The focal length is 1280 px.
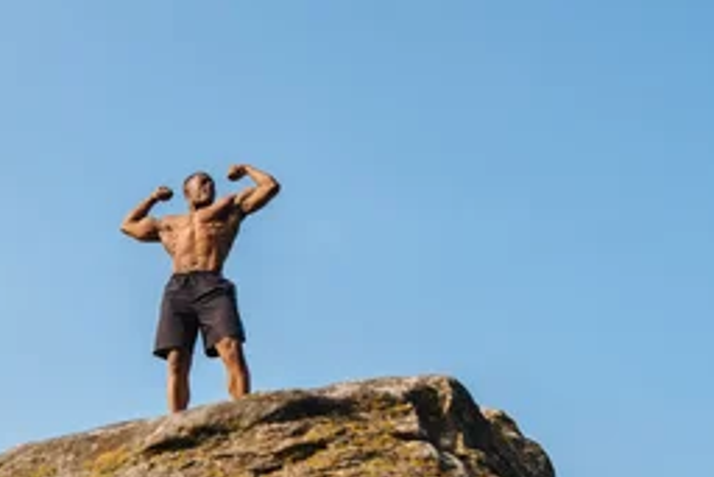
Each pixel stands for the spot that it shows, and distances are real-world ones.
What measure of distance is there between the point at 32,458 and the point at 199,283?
417 cm

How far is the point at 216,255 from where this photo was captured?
15.8 metres

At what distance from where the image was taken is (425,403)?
12.4 metres

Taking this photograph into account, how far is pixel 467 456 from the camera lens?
12.1m

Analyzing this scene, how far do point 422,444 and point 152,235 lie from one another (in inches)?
235

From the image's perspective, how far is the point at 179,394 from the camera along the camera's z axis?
50.6 feet

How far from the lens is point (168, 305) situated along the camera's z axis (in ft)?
51.0

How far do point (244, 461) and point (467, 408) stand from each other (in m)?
2.66

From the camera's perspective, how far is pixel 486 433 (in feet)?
43.0

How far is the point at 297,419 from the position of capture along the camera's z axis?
1167 centimetres

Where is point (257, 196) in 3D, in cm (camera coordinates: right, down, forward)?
(-123, -51, 1594)

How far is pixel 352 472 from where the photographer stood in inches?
440

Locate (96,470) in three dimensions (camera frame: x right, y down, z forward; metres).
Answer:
(-2.37, 2.11, 11.40)

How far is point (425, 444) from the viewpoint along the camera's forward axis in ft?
38.2

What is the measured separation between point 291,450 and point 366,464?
0.68 meters

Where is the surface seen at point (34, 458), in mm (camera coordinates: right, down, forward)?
(-3033, 2082, 11762)

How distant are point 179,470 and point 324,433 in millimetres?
1365
